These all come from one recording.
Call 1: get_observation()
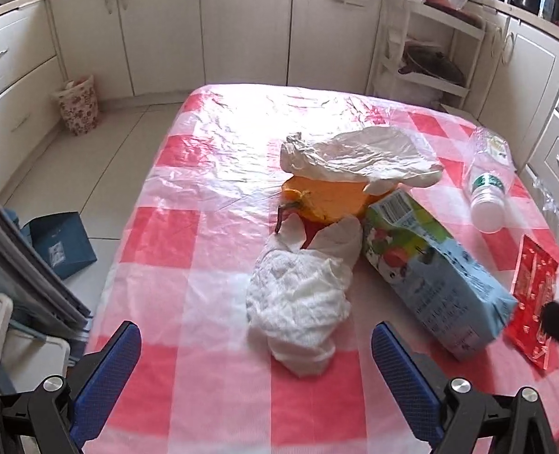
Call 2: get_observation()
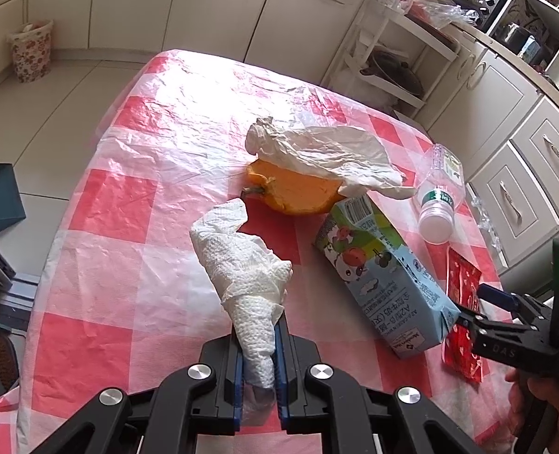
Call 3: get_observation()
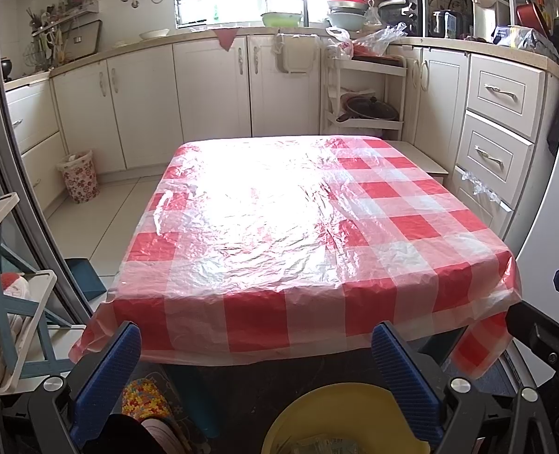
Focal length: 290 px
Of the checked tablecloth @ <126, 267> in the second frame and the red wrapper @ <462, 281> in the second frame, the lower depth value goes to the checked tablecloth.
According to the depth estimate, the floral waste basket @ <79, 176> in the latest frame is 1.264 meters from the camera.
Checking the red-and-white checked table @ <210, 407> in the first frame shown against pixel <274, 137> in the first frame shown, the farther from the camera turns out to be pixel <274, 137> in the first frame shown.
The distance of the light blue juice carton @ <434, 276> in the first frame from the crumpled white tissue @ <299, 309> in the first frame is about 0.090 meters.
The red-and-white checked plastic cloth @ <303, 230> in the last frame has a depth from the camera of 0.344 meters.
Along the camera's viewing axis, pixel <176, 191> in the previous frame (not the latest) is 0.201 meters out.
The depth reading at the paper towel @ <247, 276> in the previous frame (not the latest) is 0.111 meters.
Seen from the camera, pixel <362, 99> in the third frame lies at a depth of 1.316 meters.
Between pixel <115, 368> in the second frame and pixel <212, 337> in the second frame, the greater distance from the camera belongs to pixel <212, 337> in the second frame.
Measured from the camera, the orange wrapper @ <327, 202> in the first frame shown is 0.208 meters away.
